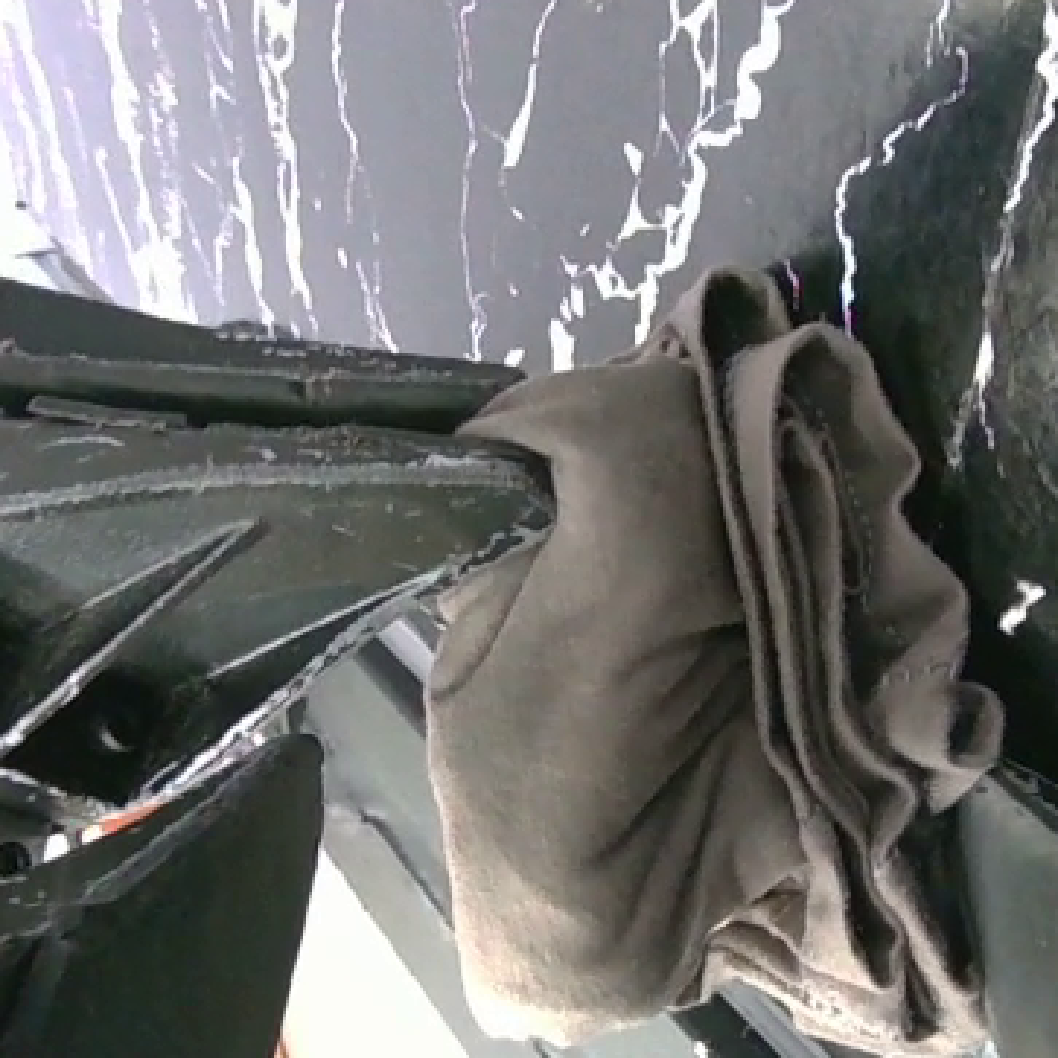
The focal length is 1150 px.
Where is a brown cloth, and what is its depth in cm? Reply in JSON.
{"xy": [703, 712], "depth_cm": 14.1}
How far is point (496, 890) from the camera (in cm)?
14.4
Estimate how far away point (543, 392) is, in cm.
14.0
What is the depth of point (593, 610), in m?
0.135
